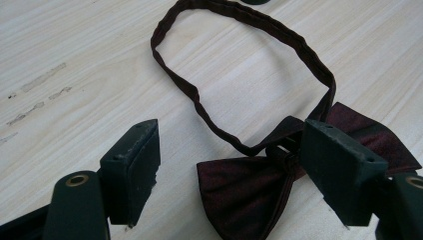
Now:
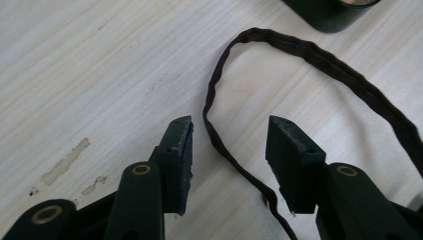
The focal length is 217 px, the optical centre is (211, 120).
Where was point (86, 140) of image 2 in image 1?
[64, 64]
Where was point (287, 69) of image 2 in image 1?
[222, 24]
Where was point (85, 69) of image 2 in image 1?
[77, 23]
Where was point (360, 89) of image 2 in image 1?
[276, 34]
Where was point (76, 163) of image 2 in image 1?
[51, 78]
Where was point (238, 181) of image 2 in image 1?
[174, 92]
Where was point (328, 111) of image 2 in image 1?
[252, 49]
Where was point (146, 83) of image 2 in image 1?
[117, 31]
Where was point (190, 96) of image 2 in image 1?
[147, 39]
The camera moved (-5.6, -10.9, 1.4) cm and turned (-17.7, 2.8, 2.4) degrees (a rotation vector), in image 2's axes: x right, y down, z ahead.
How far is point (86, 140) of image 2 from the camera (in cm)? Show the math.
In image 1: (64, 64)
Lens distortion: small
Corrected for the turn = (64, 64) rotated by (17.7, -2.8, -2.4) degrees = (21, -12)
Shift in y = -12 - 140 = -152 px
Pixels from centre = -12 - 120 = -132 px
Depth = (focal length * move down - pixels from centre * move ahead) / shift = (217 * (-10.9) - (-132) * 1.4) / (-152) = (-2365.3 - (-184.8)) / (-152) = -2180.5 / (-152) = 14.3 cm
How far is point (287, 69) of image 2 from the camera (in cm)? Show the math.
In image 1: (222, 24)
Lens distortion: small
Corrected for the turn = (222, 24) rotated by (17.7, -2.8, -2.4) degrees = (206, -73)
Shift in y = -73 - 69 = -142 px
Pixels from centre = -73 - 120 = -193 px
Depth = (focal length * move down - pixels from centre * move ahead) / shift = (217 * (-10.9) - (-193) * 1.4) / (-142) = (-2365.3 - (-270.2)) / (-142) = -2095.1 / (-142) = 14.8 cm
